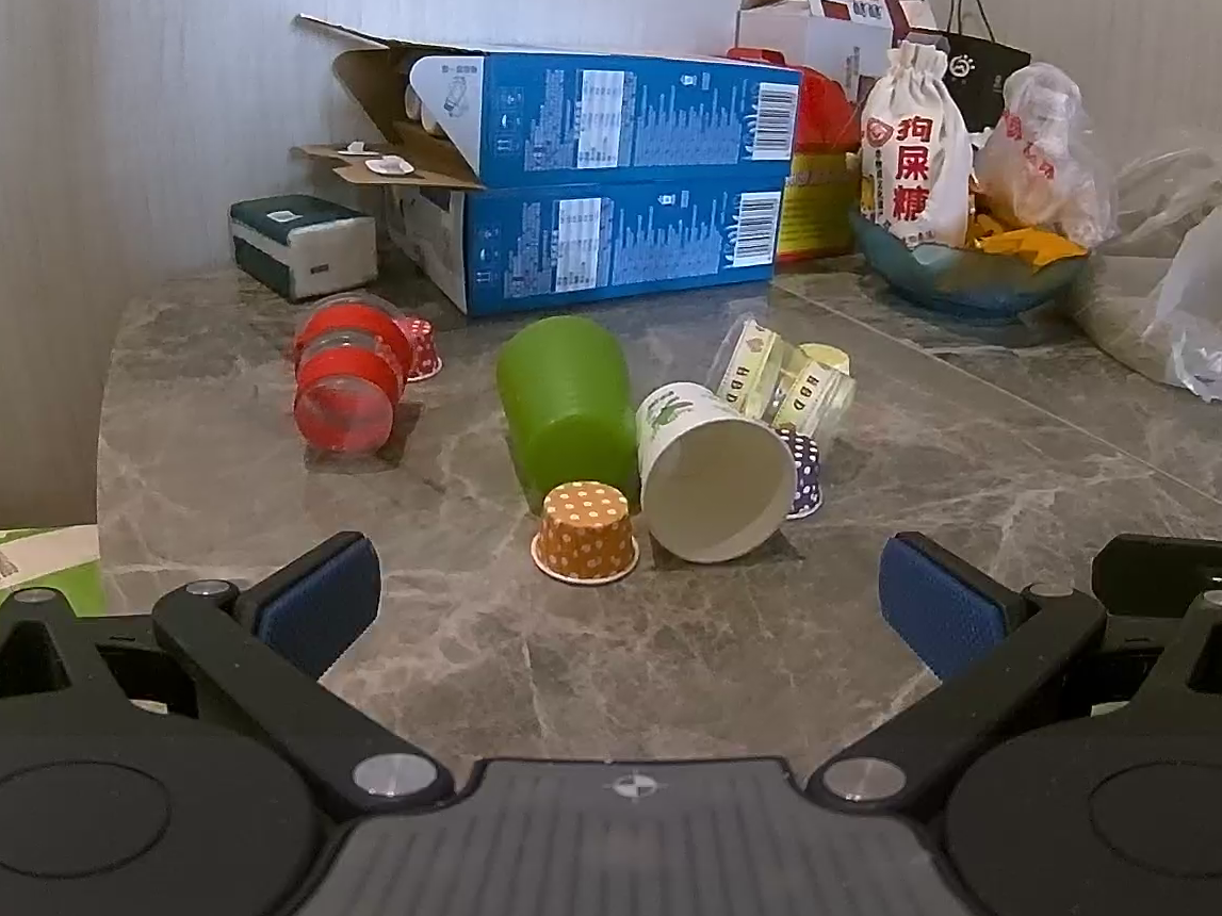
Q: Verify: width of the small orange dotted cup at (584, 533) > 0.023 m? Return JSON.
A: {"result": true}
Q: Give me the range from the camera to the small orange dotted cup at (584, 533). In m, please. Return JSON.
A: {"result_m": 0.333}
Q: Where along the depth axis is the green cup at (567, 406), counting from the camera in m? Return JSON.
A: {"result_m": 0.376}
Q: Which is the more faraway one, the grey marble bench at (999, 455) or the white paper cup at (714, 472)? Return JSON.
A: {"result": "grey marble bench"}
